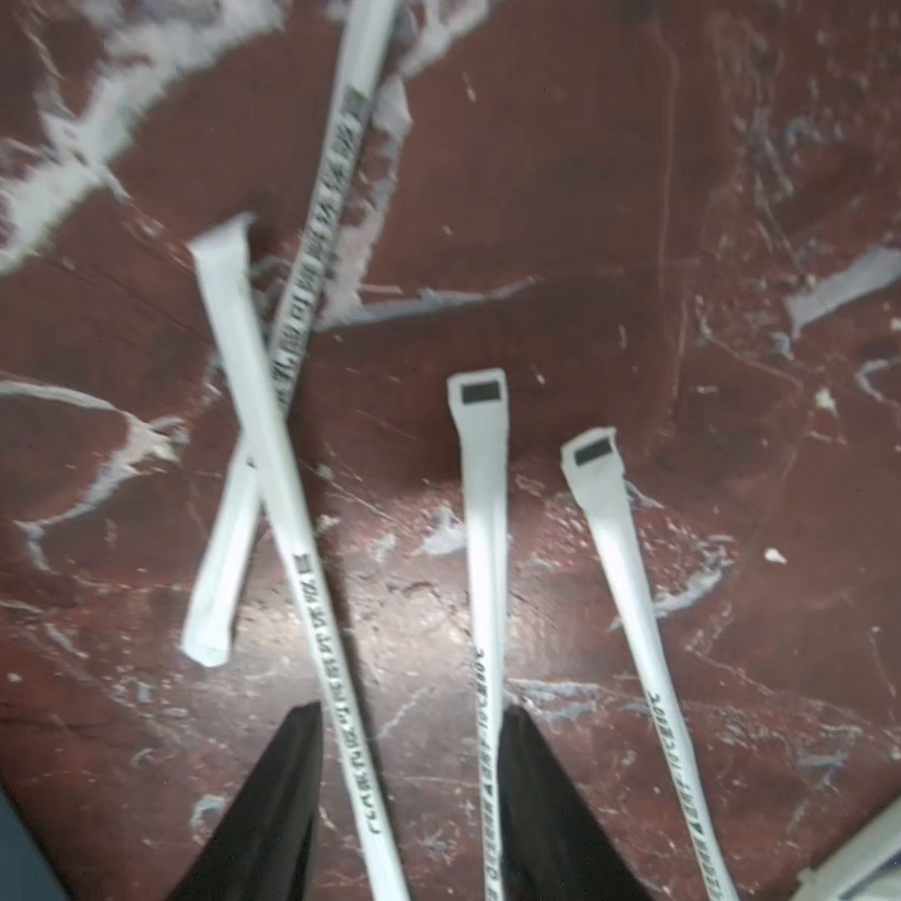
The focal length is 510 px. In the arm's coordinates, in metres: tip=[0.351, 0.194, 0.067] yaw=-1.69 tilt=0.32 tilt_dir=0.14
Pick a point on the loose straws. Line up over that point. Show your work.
Loose straws: pixel (485, 546)
Going straight down, the gripper lands at: (424, 598)
Gap right in the image ~ 0.016 m
Gap up in the image ~ 0.017 m
Image right, in the arm's axes = (cos(yaw), sin(yaw)) = (cos(-1.69), sin(-1.69)) = (-0.119, -0.993)
Image up, in the arm's axes = (-sin(yaw), cos(yaw)) = (0.993, -0.119)
Move = gap right * image right + gap up * image up = 0.016 * (-0.119, -0.993) + 0.017 * (0.993, -0.119) = (0.015, -0.018) m
New position = tip + move = (0.351, 0.194) + (0.015, -0.018) = (0.366, 0.176) m
Distance to move = sqrt(0.015**2 + (-0.018)**2) = 0.023 m
Lined up before the move (within 0.02 m)? 0.023 >= 0.02, so no
